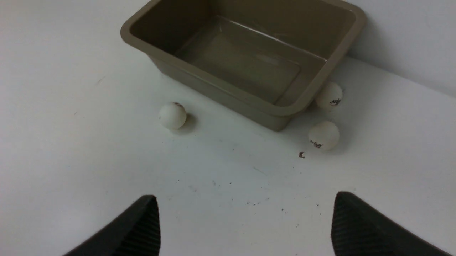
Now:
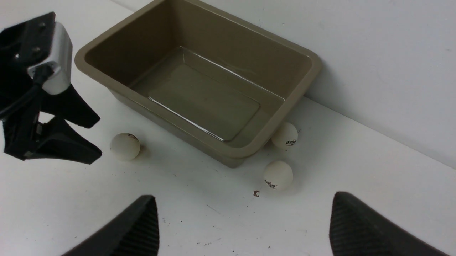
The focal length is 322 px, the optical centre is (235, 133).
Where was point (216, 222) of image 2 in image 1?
[264, 182]
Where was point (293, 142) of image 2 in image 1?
[337, 101]
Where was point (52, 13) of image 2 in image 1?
moved
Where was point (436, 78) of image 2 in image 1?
out of view
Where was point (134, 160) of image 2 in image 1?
[182, 128]
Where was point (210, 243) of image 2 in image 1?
[260, 202]
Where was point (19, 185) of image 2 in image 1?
[80, 155]
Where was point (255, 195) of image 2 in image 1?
[301, 156]
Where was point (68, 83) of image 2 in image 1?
moved
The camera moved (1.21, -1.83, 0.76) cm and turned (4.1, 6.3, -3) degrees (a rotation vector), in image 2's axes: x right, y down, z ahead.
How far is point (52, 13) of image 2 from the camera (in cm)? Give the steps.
Match in image 1: it moved, so can't triangulate
Depth by eye ≈ 30.7 cm
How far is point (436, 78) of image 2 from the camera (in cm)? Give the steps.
Match in image 1: out of view, so can't triangulate
Depth by eye ≈ 42.6 cm
